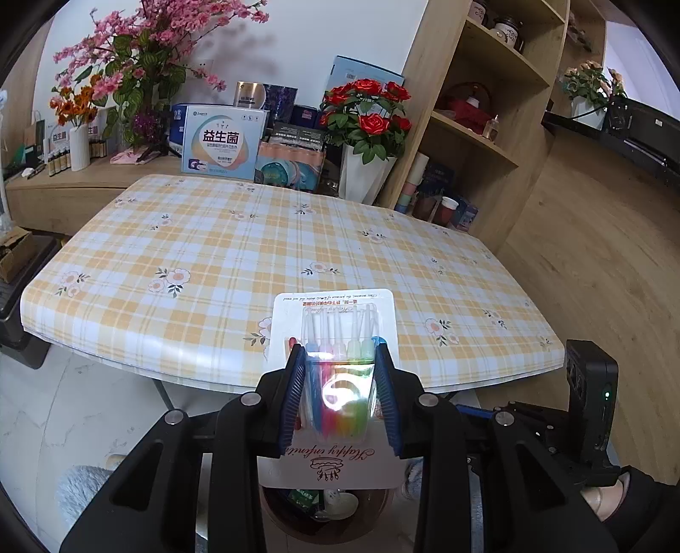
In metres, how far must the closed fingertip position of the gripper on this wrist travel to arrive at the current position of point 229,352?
0.206

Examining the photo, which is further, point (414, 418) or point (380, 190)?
point (380, 190)

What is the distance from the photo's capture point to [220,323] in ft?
1.020

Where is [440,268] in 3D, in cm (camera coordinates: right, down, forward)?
(25.1, -3.5, 60.6)

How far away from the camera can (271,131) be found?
76.2 centimetres

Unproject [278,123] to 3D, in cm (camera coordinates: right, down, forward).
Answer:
(-20.7, -55.3, 77.1)

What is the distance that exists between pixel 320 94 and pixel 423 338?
3.183ft

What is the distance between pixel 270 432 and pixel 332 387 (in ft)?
0.181

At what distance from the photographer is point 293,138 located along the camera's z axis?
0.773m

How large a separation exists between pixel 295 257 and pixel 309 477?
398mm

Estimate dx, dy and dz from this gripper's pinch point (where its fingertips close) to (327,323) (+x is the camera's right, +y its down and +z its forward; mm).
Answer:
(-6, -13, 13)

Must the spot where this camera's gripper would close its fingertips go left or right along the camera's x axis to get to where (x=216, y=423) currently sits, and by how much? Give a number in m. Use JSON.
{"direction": "left", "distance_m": 0.038}

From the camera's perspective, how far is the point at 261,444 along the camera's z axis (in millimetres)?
61

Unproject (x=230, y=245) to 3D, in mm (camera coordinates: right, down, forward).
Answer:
(-193, -67, 440)

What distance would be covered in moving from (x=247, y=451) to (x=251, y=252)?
0.418 m

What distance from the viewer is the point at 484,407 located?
86.7 centimetres

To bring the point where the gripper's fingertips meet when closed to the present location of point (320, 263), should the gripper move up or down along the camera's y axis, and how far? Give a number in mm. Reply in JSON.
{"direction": "up", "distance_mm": 70}

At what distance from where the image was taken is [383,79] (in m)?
0.754

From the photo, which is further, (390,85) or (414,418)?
(390,85)

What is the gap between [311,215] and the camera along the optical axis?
0.618m

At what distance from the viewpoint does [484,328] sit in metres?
0.467

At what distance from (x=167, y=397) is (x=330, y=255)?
52.2 centimetres

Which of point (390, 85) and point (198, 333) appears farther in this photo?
point (390, 85)

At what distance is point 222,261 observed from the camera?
402mm

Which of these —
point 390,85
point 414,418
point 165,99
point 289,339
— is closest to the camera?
point 414,418

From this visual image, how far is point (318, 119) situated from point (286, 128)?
0.448 feet

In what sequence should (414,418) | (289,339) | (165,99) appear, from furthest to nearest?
(165,99) > (289,339) > (414,418)
